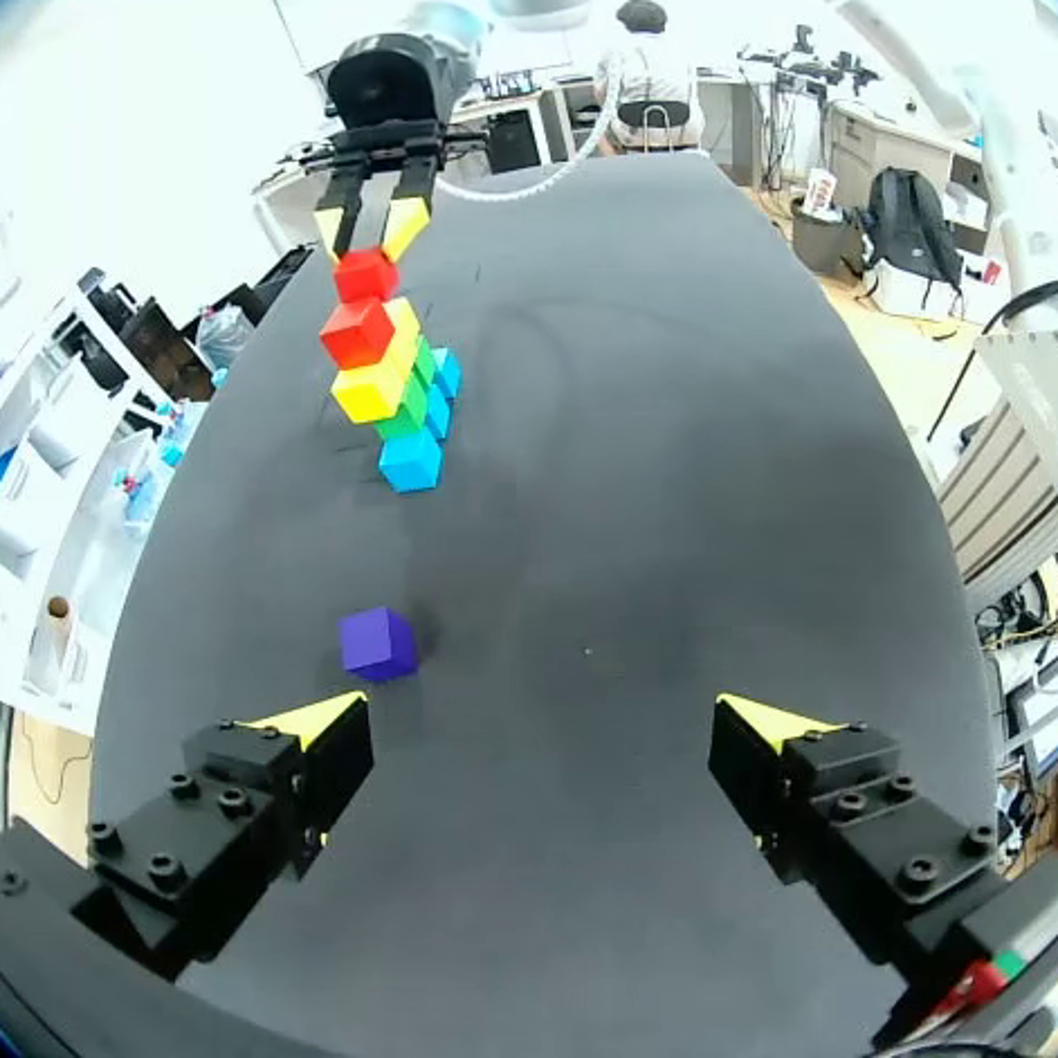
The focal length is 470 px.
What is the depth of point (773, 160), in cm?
177.8
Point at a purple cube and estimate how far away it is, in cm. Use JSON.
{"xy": [378, 648], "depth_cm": 22.8}
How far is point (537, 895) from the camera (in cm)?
17.6
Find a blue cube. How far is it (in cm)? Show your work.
Pixel: (409, 463)
Endpoints: (402, 437), (421, 488)
Span in the image = √((421 - 402)² + (488 - 437)²) = 54 px
Actual span ≈ 3.6 cm
Distance from the camera = focal length · actual span / span in the image = 470 · 3.6 / 54 = 31.3 cm
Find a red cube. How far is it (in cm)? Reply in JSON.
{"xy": [360, 329], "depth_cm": 23.0}
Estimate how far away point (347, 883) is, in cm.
18.9
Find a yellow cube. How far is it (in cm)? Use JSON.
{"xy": [369, 394], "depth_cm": 25.2}
